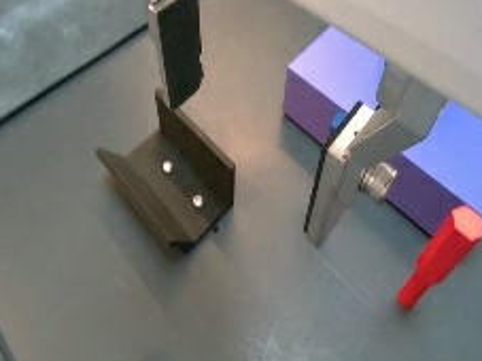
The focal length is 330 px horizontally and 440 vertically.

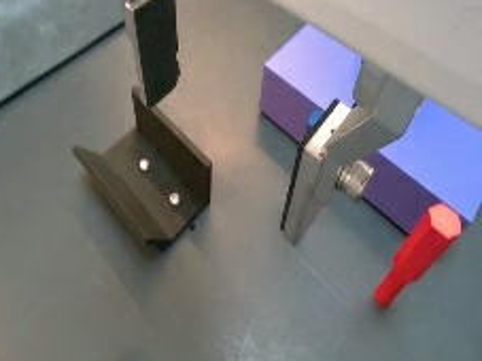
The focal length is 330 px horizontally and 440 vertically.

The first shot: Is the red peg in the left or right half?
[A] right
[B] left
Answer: [A]
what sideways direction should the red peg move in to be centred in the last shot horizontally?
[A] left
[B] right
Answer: [A]
